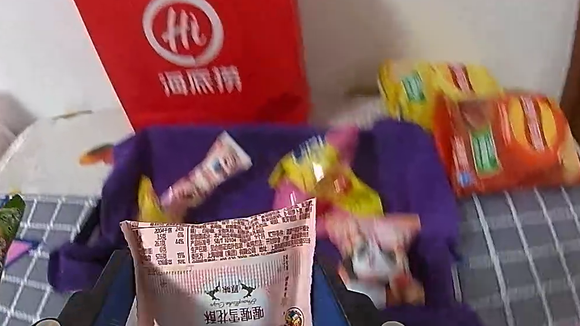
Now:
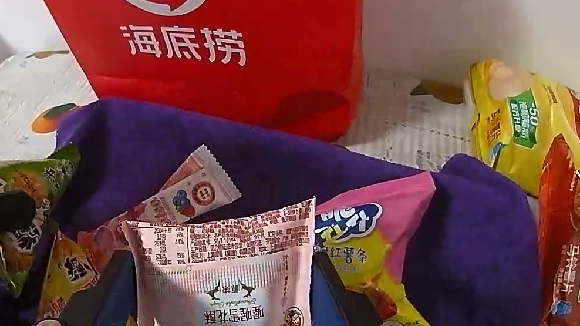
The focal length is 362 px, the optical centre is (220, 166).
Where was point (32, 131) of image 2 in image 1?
[80, 165]
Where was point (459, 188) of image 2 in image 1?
[378, 131]
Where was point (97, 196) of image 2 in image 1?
hidden
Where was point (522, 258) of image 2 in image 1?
[425, 153]
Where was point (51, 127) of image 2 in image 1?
[97, 159]
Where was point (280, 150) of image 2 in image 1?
[269, 134]
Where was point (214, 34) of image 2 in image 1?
[221, 73]
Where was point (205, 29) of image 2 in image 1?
[216, 70]
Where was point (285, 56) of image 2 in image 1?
[263, 79]
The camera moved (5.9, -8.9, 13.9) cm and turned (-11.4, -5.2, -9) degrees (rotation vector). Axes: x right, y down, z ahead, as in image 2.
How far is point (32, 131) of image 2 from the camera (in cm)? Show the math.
Same point in image 1: (80, 165)
Lens distortion: too large to triangulate
Depth by eye ≈ 34.7 cm
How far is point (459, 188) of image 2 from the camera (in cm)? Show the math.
Same point in image 1: (378, 131)
Lens distortion: too large to triangulate
Depth by eye ≈ 18.4 cm
